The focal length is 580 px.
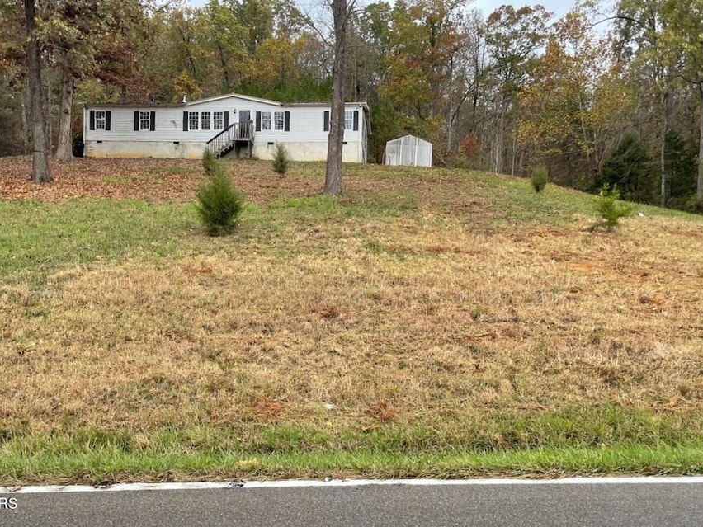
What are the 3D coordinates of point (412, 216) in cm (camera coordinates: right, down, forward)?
(149, -115, 1413)

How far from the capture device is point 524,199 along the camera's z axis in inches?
727

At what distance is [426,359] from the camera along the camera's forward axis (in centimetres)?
544

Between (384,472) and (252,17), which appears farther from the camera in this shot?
(252,17)

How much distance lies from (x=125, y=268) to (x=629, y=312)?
22.9ft

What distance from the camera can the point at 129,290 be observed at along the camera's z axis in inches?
293

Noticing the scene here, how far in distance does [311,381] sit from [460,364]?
139cm

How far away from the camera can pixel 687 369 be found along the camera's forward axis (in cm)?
527

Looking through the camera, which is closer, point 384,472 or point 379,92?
point 384,472

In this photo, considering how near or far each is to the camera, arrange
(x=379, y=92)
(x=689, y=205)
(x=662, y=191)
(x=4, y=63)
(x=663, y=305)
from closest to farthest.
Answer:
1. (x=663, y=305)
2. (x=4, y=63)
3. (x=689, y=205)
4. (x=662, y=191)
5. (x=379, y=92)

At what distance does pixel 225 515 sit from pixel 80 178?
1880 centimetres

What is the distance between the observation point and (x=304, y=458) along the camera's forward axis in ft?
11.7

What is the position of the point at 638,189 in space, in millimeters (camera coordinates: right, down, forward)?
(16618, -4311, 34165)

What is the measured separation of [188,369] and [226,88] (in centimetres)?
3707

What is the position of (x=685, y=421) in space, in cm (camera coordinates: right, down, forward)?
(243, 115, 430)

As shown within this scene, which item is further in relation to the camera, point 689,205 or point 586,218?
point 689,205

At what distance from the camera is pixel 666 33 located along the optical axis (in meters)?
24.1

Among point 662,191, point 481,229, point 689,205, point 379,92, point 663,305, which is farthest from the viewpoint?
point 379,92

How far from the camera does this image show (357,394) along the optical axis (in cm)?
466

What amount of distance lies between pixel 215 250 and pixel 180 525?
304 inches

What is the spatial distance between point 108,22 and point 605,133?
104 feet

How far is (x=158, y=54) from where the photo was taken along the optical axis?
37343 millimetres

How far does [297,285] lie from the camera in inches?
314
